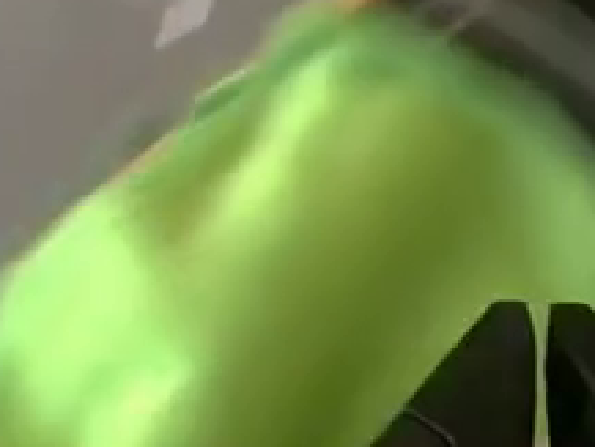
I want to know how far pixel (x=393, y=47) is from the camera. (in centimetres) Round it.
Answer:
about 22 cm
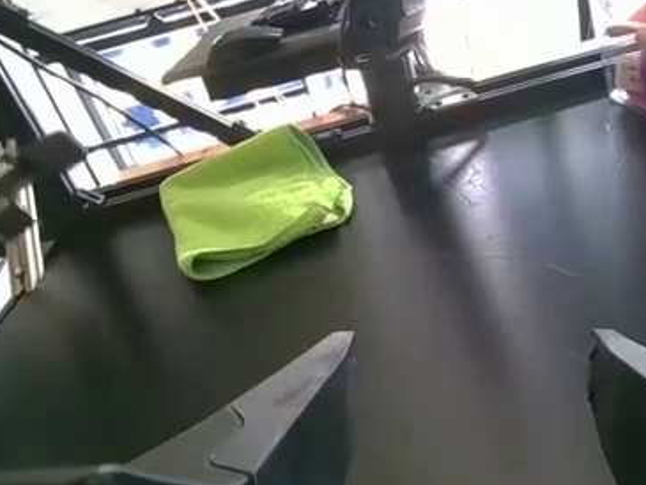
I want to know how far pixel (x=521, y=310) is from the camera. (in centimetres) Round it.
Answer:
about 31 cm
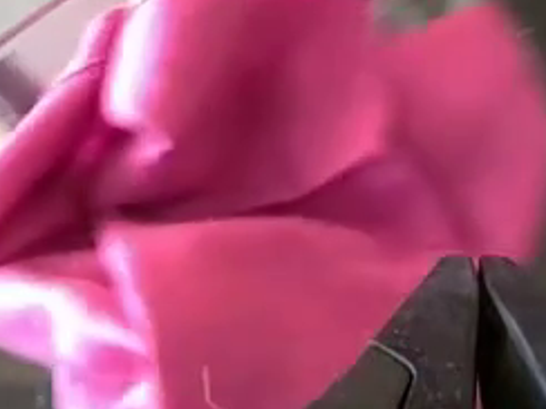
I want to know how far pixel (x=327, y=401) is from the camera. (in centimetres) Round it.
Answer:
about 6 cm
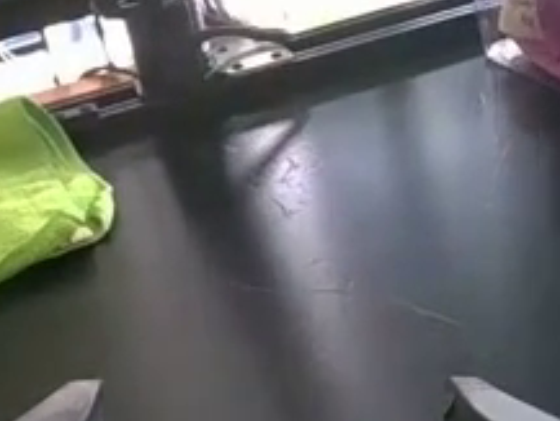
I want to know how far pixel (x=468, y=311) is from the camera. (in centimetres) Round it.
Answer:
about 35 cm
